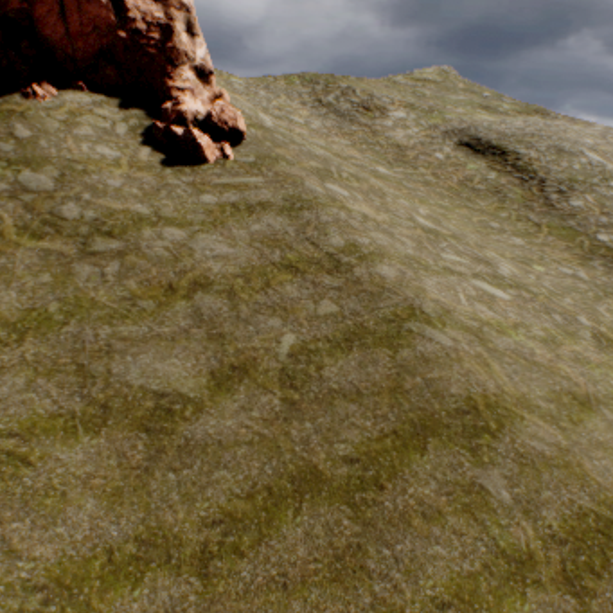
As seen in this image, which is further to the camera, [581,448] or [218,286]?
[218,286]

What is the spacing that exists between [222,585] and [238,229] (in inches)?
417

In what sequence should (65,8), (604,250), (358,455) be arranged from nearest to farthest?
(358,455), (65,8), (604,250)

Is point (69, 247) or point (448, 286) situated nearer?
point (69, 247)

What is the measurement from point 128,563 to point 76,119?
16018 mm

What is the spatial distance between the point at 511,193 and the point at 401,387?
23.8 metres

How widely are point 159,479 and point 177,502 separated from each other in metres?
0.62

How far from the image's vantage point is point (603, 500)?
473 inches

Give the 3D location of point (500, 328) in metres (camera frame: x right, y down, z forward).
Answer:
(5.77, 0.66, 16.97)

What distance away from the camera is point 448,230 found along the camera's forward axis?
23887mm

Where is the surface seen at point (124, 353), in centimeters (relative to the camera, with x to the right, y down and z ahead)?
(-413, 108, 1315)

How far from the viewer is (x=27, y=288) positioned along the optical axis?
14126mm

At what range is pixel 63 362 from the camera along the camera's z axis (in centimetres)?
1270

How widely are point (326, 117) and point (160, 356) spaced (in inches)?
1253

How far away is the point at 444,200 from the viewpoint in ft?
103

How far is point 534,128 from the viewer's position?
40.9 m

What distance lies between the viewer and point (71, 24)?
21488mm

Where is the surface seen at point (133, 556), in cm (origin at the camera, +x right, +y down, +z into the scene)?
(-297, 431, 979)

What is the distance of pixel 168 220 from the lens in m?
17.2

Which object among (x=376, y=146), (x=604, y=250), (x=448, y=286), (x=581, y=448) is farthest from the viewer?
(x=376, y=146)

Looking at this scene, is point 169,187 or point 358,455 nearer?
point 358,455

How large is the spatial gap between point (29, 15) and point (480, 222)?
21.4 metres

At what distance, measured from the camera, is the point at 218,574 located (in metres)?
9.74
